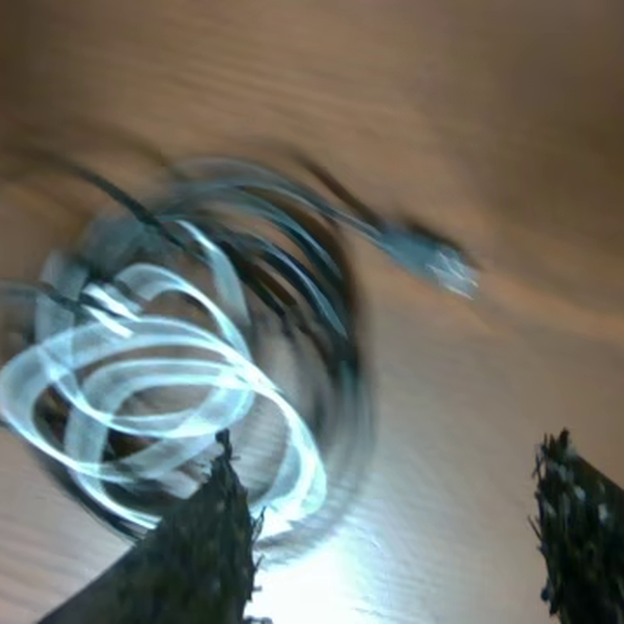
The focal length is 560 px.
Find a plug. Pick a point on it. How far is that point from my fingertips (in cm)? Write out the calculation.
Where the fingertips would meet: pixel (376, 516), depth ≈ 9.5 cm
Plug: pixel (415, 248), depth ≈ 24.8 cm
Forward = object depth - fingertip depth = 24.8 - 9.5 = 15.3 cm
Right of the fingertips ≈ 1.7 cm
Down from the fingertips ≈ -6.2 cm
Total distance = sqrt(forward^2 + right^2 + down^2) = sqrt(15.3^2 + 1.7^2 + (-6.2)^2) = 16.6 cm
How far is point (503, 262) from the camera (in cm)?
24.7
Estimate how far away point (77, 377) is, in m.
0.26
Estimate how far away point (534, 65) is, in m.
0.24
